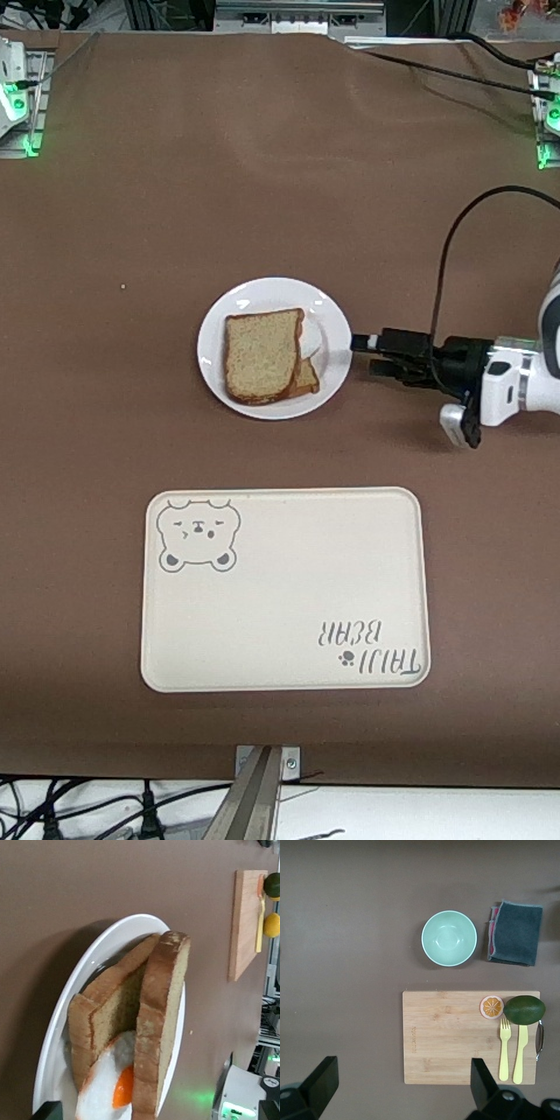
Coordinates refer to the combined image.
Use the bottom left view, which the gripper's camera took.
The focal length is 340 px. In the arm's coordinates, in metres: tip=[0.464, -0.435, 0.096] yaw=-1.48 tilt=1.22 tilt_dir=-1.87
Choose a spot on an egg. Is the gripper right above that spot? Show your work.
Egg: at (107, 1095)
Spot straight below the gripper: (9, 1062)
Offset right in the picture ≈ 0.040 m
Offset up in the picture ≈ -0.052 m
Picture right, in the arm's axes = (cos(yaw), sin(yaw)) = (cos(-1.48), sin(-1.48)) = (0.091, -0.996)
Picture up, in the arm's axes = (-sin(yaw), cos(yaw)) = (0.996, 0.091)
Move = offset right × picture right + offset up × picture up = 0.040 × (0.091, -0.996) + (-0.052) × (0.996, 0.091) = (-0.048, -0.045) m
New position = tip + move = (0.464, -0.435) + (-0.048, -0.045) = (0.416, -0.480) m
Distance to move = √((-0.048)² + (-0.045)²) = 0.066 m
Lined up (within 0.02 m)? 0.066 ≥ 0.02, so no
